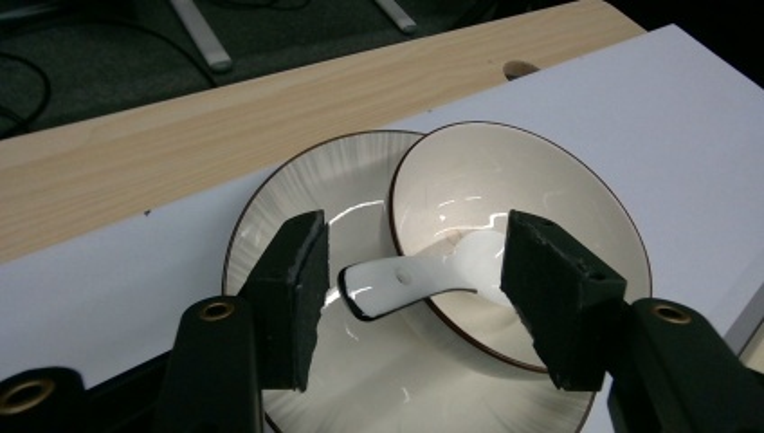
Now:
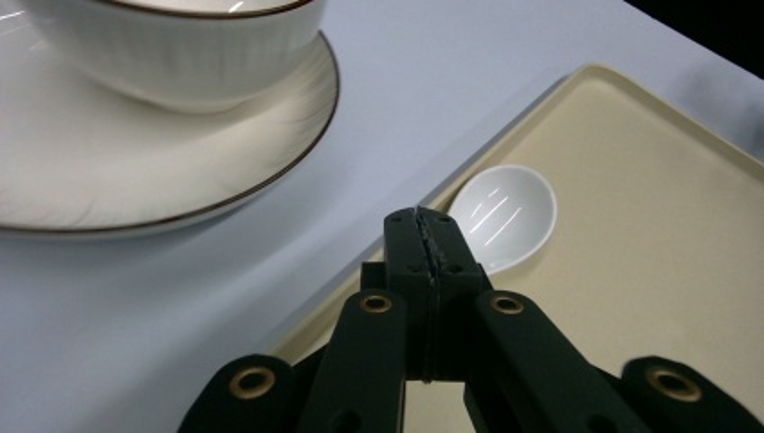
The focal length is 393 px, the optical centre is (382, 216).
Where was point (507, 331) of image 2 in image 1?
on the gripper
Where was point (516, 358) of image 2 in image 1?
on the gripper
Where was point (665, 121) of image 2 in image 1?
out of view
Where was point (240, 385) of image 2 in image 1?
on the gripper
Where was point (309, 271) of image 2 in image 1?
out of view
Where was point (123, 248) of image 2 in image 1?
out of view
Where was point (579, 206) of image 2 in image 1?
out of view
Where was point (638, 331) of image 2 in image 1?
out of view
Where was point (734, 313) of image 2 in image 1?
out of view
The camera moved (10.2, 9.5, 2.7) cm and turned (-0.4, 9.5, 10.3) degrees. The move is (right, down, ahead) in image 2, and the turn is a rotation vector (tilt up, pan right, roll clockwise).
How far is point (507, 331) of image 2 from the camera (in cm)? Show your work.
In image 1: it moves with the camera, so can't triangulate
Depth ≈ 6.3 cm
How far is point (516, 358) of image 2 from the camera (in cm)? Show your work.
In image 1: it moves with the camera, so can't triangulate
Depth ≈ 5.7 cm
